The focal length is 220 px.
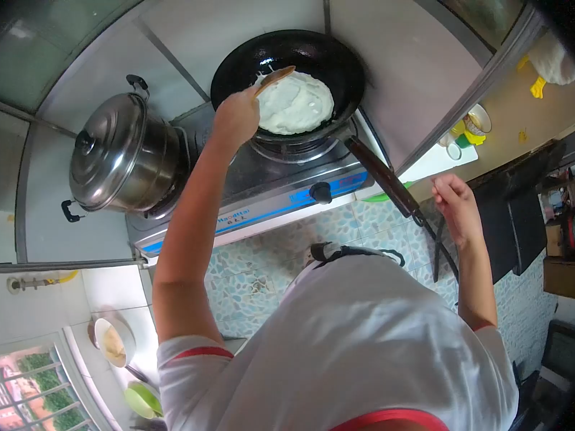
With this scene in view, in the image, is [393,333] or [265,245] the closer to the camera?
[393,333]

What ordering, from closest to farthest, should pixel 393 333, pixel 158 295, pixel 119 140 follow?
pixel 393 333, pixel 158 295, pixel 119 140

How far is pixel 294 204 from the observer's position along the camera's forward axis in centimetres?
53.2

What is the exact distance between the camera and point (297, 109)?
46.5 centimetres

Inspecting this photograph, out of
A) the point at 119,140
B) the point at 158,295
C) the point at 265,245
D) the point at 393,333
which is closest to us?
the point at 393,333

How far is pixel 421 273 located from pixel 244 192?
122.6 centimetres

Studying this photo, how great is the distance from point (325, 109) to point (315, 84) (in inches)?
3.09

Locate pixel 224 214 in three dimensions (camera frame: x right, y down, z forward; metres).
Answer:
(-0.156, -0.004, 0.537)

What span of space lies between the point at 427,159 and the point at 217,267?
4.195 ft

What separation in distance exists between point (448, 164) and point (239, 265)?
124.6 centimetres

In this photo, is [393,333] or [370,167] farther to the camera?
[370,167]

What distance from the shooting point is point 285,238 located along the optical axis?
1.335 meters

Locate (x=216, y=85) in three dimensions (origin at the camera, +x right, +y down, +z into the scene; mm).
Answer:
(-147, -283, 402)

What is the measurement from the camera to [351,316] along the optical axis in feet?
0.742

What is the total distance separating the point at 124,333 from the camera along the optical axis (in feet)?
1.750

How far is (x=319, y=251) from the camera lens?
45.5 cm

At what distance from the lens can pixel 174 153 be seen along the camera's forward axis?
47.4 centimetres

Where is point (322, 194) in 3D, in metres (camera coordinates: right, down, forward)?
(0.081, -0.048, 0.514)

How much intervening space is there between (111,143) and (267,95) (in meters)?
0.362

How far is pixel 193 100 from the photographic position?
23.93 inches

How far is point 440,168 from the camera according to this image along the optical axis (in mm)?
543

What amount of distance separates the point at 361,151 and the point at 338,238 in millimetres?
1008
